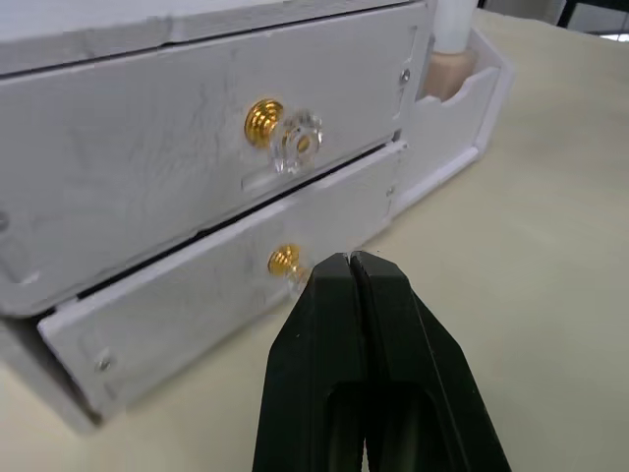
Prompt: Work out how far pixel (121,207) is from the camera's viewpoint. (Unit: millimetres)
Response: Close to 91 millimetres.

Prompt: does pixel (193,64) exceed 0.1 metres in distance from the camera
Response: nope

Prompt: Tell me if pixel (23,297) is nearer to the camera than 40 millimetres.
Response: nope

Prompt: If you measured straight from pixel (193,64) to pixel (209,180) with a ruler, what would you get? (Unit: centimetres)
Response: roughly 3.0 centimetres

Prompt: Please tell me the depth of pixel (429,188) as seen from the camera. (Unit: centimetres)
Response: That's 22.4 centimetres.

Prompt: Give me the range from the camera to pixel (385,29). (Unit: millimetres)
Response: 125 millimetres.

